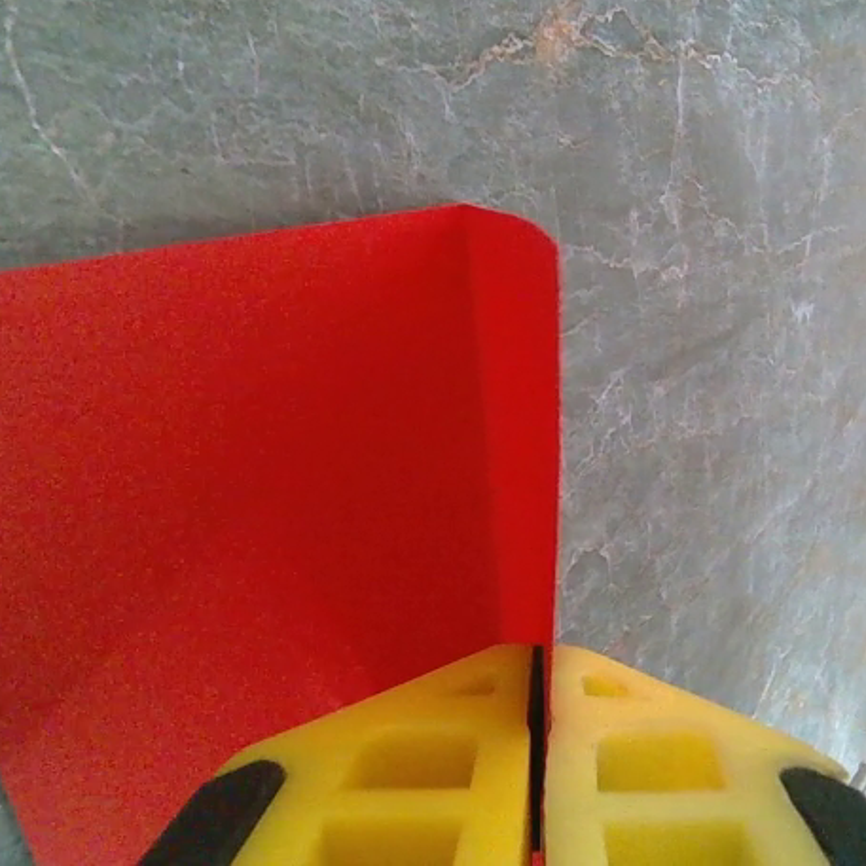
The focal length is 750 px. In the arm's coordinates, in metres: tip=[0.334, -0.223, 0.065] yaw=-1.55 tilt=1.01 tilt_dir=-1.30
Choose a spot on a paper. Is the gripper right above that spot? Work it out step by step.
Paper: at (226, 525)
Spot straight below the gripper: (302, 596)
Error right in the picture ≈ -0.011 m
Error up in the picture ≈ 0.016 m
Picture right, in the arm's axes = (cos(yaw), sin(yaw)) = (cos(-1.55), sin(-1.55)) = (0.021, -1.000)
Picture up, in the arm's axes = (-sin(yaw), cos(yaw)) = (1.000, 0.021)
Move = error right × picture right + error up × picture up = -0.011 × (0.021, -1.000) + 0.016 × (1.000, 0.021) = (0.016, 0.011) m
New position = tip + move = (0.334, -0.223) + (0.016, 0.011) = (0.350, -0.212) m
Distance to move = √(0.016² + 0.011²) = 0.019 m
Lined up (within 0.02 m)? 0.019 < 0.02, so yes
